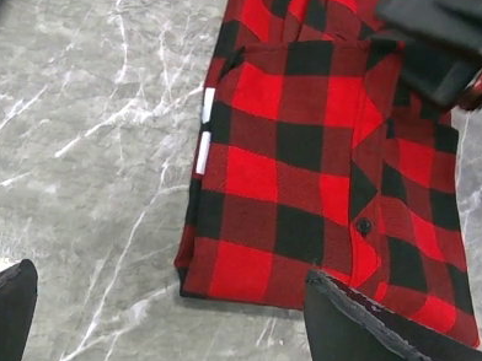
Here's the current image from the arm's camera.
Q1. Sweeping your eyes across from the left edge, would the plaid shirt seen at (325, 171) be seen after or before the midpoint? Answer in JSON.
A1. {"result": "after"}

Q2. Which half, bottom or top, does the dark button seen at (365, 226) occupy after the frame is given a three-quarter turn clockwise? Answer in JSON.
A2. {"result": "top"}

